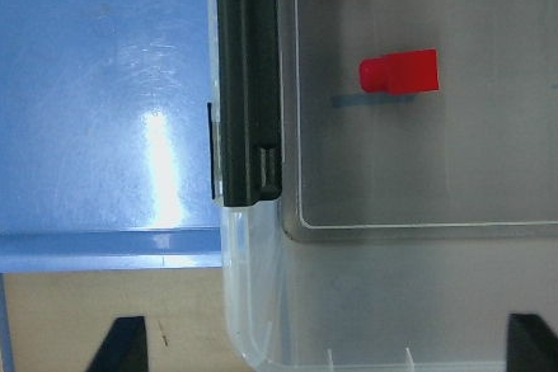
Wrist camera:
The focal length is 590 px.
- the red block at pixel [399, 74] est. width (centimeters): 3
- longest extent of the red block at pixel [399, 74] (centimeters): 6
- the red block at pixel [399, 74] camera depth (centimeters): 44
